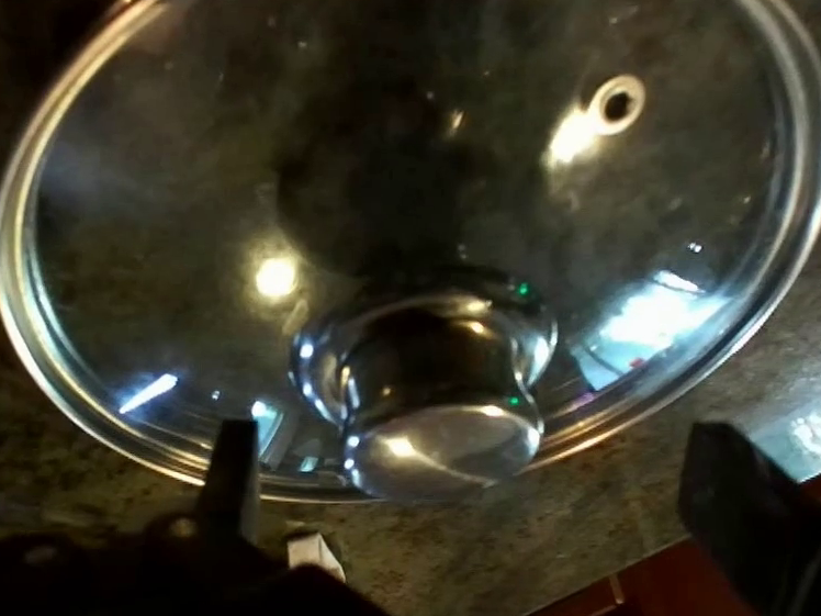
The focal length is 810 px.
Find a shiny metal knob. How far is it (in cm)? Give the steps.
Position in the image: (420, 367)
Edge pixels: (415, 295), (450, 496)
Size in the image = √((450 - 415)² + (496 - 295)²) = 204 px
Real size ≈ 4.6 cm
Depth = focal length × real size / size in the image = 810 × 4.6 / 204 = 18.3 cm
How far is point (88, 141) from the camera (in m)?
0.168
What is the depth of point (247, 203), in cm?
18.7
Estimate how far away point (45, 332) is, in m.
0.204
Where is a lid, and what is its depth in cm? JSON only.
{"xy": [411, 208], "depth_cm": 19.2}
